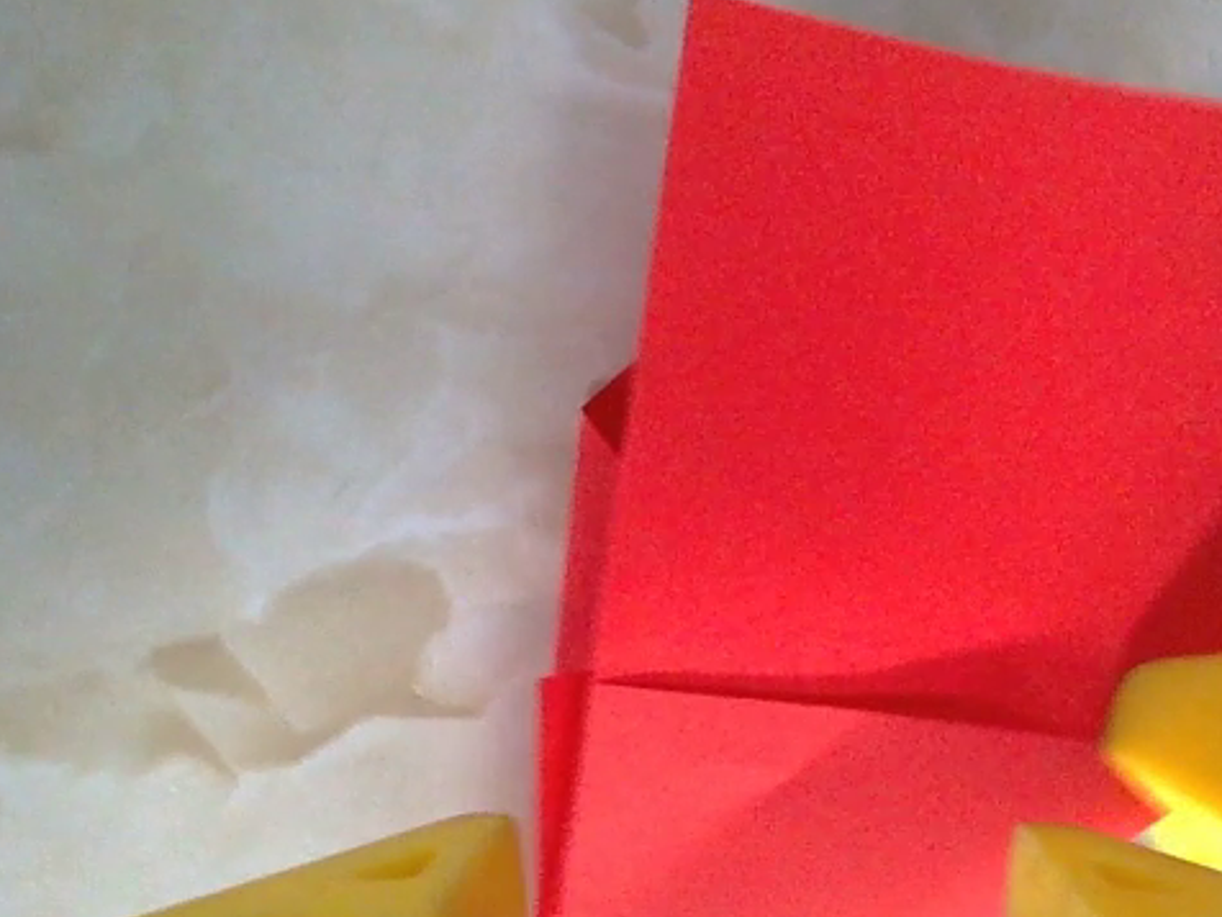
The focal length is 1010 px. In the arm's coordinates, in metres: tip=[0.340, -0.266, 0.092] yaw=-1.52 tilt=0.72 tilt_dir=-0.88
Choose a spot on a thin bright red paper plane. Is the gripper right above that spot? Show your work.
Thin bright red paper plane: at (915, 479)
Spot straight below the gripper: (481, 698)
Gap right in the image: about 0.044 m
Gap up in the image: about 0.036 m
Image right, in the arm's axes = (cos(yaw), sin(yaw)) = (cos(-1.52), sin(-1.52)) = (0.051, -0.999)
Image up, in the arm's axes = (-sin(yaw), cos(yaw)) = (0.999, 0.051)
Move = gap right * image right + gap up * image up = 0.044 * (0.051, -0.999) + 0.036 * (0.999, 0.051) = (0.038, -0.042) m
Goal = tip + move = (0.340, -0.266) + (0.038, -0.042) = (0.378, -0.308) m
Length of the move = sqrt(0.038^2 + (-0.042)^2) = 0.057 m
Lined up (within 0.02 m)? 0.057 >= 0.02, so no
